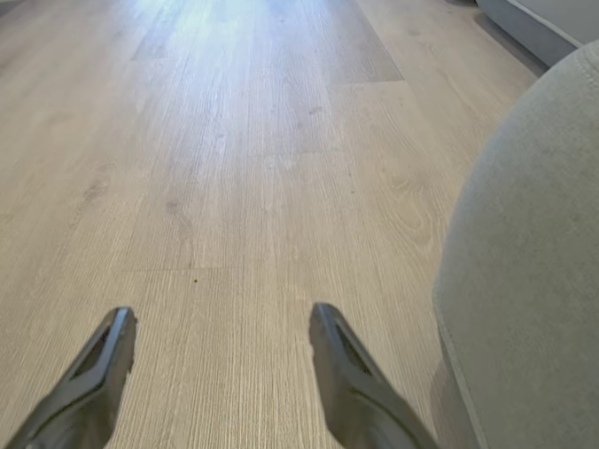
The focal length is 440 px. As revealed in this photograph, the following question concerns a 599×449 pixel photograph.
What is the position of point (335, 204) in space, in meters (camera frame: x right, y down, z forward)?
(0.056, -0.032, 0.749)

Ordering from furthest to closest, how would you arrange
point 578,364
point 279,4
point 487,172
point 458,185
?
point 279,4
point 458,185
point 487,172
point 578,364

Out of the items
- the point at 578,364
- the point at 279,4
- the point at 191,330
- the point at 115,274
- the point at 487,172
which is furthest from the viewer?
the point at 279,4

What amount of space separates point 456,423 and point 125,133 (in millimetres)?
850

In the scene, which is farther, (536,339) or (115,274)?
(115,274)

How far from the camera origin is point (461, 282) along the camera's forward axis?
0.37 m

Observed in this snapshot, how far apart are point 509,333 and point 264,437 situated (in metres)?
0.27

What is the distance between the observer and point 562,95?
11.40 inches

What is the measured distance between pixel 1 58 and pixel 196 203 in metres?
1.23

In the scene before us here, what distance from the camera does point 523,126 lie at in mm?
314

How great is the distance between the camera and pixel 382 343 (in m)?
0.54

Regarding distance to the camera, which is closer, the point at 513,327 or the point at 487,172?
the point at 513,327

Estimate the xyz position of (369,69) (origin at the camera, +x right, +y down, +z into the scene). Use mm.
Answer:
(168, -387, 1175)

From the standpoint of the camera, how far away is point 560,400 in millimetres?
243

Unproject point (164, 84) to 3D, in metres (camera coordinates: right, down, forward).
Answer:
(-0.364, -0.380, 1.169)

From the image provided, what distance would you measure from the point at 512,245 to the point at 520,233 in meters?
0.01

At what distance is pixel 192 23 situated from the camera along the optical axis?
1.58 metres

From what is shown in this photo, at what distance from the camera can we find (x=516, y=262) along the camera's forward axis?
291 mm

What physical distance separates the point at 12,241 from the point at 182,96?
590mm

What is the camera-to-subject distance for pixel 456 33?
1344 mm

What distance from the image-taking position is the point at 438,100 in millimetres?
1027

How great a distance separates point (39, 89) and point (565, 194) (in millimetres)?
1331
